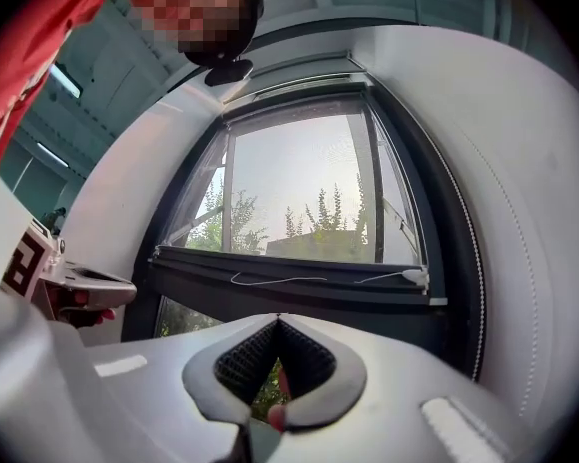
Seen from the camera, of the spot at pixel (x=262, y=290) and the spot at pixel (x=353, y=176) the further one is the spot at pixel (x=353, y=176).
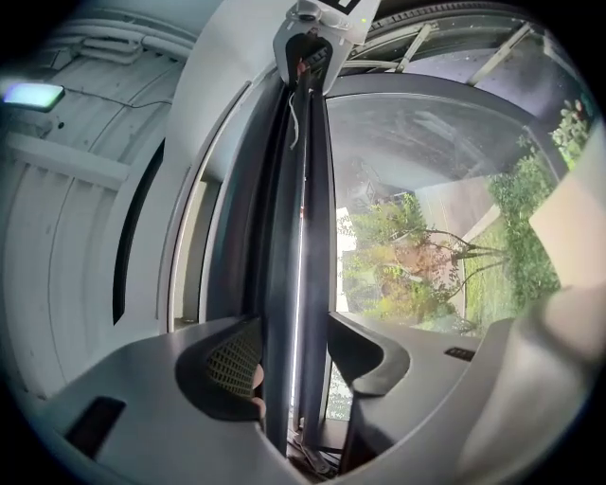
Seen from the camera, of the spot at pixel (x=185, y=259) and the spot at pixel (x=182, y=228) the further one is the spot at pixel (x=185, y=259).
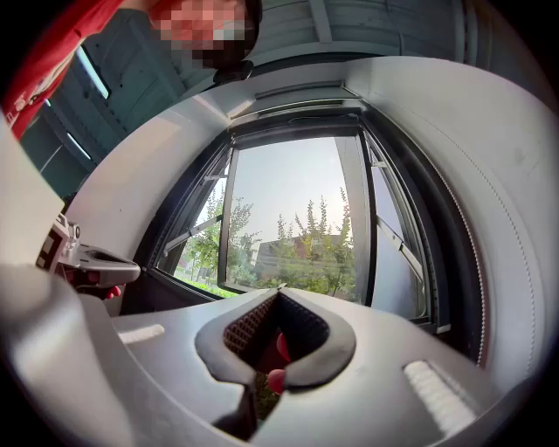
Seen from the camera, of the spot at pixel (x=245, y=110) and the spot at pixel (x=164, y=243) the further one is the spot at pixel (x=245, y=110).
